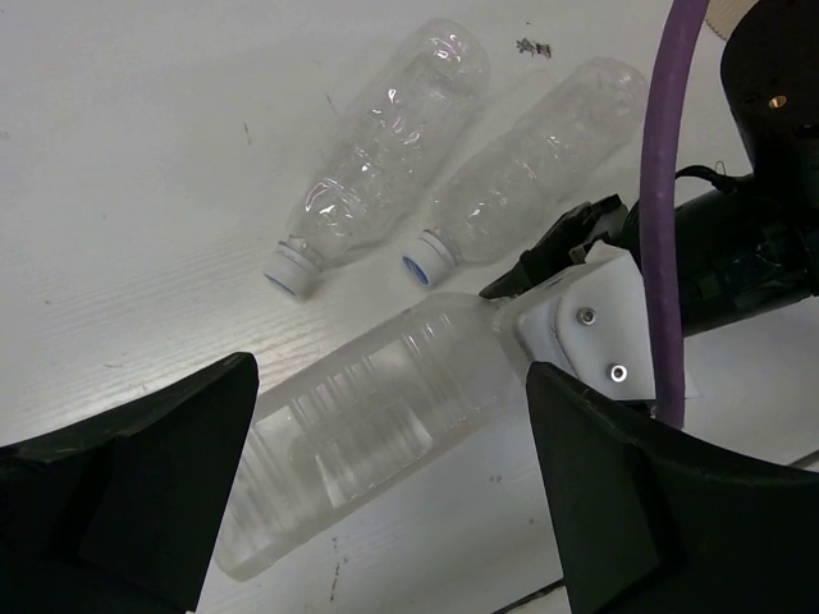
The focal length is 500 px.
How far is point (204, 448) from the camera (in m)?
0.114
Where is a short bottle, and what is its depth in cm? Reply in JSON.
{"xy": [397, 133], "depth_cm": 37.1}
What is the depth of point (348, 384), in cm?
34.3
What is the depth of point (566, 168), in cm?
39.4
